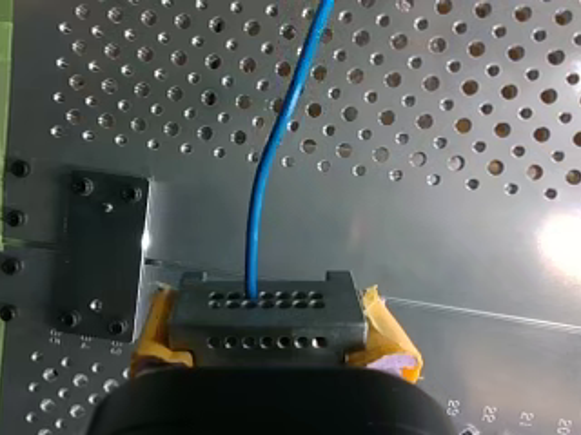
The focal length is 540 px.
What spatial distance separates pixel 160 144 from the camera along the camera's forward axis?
12.41 inches

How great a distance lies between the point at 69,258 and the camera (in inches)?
12.66

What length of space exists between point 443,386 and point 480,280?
64mm

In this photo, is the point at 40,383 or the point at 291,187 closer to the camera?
the point at 291,187

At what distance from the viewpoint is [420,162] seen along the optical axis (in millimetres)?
307

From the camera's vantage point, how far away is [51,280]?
0.326 m

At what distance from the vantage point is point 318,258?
31.3cm

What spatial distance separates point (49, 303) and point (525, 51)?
305 mm

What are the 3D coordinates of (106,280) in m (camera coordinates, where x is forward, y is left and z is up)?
(0.320, 0.110, -0.037)

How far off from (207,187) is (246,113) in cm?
4.8

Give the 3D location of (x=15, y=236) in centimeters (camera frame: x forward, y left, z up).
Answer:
(32.7, 16.9, -1.2)

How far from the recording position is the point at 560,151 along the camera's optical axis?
0.298 metres

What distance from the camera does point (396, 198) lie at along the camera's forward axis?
12.08 inches

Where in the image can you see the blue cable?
(262, 171)

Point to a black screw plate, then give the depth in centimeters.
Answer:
(100, 252), 31.9 centimeters

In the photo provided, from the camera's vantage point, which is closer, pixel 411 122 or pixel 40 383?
pixel 411 122

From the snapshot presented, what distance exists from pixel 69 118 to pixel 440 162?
0.704 feet

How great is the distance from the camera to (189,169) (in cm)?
31.5
